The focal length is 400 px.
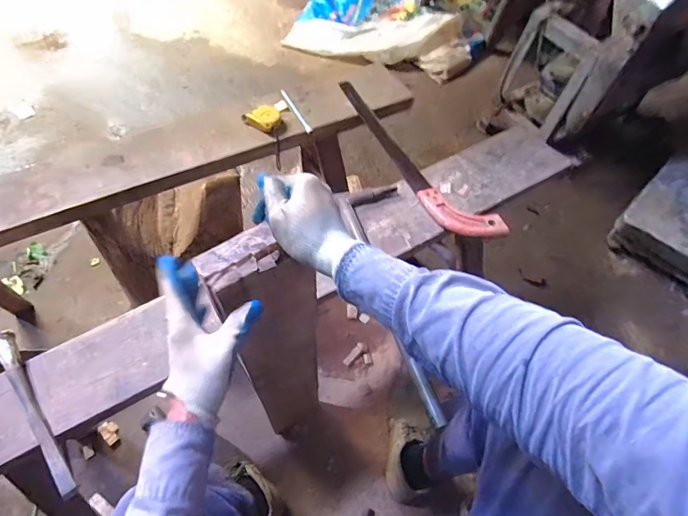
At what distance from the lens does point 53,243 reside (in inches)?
47.04

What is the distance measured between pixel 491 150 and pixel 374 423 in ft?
2.053

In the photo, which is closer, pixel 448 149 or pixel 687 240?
pixel 687 240

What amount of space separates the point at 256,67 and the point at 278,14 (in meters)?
0.390

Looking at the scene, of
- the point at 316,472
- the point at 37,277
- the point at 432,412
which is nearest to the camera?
the point at 432,412

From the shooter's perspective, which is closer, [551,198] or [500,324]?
[500,324]

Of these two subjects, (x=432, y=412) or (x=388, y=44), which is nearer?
(x=432, y=412)

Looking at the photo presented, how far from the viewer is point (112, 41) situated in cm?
192.7

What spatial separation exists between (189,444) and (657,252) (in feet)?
4.231

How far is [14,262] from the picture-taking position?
113.7 centimetres

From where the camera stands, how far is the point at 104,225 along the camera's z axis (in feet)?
2.596

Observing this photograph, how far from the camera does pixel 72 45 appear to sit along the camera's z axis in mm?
1924

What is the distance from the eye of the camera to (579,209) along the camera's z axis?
1.323 m

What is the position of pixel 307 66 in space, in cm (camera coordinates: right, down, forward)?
(-17.0, -80.2, 177.4)

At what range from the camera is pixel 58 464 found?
1.484ft

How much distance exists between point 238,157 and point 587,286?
1.063m

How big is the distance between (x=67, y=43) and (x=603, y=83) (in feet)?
7.384

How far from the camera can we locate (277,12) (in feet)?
6.522

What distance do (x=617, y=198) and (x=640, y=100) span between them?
448 mm

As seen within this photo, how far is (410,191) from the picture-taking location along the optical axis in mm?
753

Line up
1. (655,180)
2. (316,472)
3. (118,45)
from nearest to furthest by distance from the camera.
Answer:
(316,472)
(655,180)
(118,45)

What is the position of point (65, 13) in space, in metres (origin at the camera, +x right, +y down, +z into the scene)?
(-1.492, -1.294, 2.098)

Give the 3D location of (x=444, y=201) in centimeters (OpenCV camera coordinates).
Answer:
(16.3, -9.1, 71.0)
